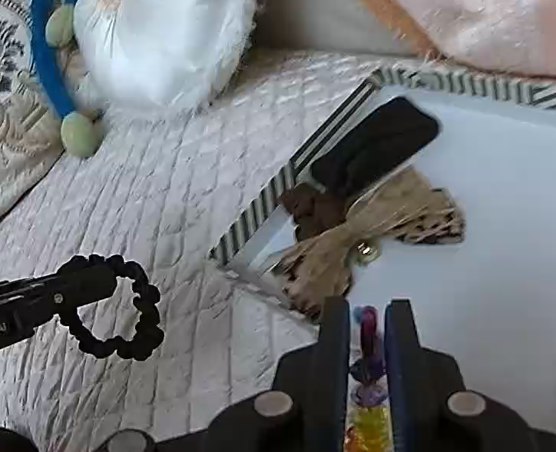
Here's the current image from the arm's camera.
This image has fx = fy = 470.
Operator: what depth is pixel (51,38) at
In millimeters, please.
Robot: It's roughly 677 mm from the lens.
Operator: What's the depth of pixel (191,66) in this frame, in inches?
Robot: That's 20.6 in.
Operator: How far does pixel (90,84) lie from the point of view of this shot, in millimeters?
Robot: 728 mm.
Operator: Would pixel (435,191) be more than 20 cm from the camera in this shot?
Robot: Yes
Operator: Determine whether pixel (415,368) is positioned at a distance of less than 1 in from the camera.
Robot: No
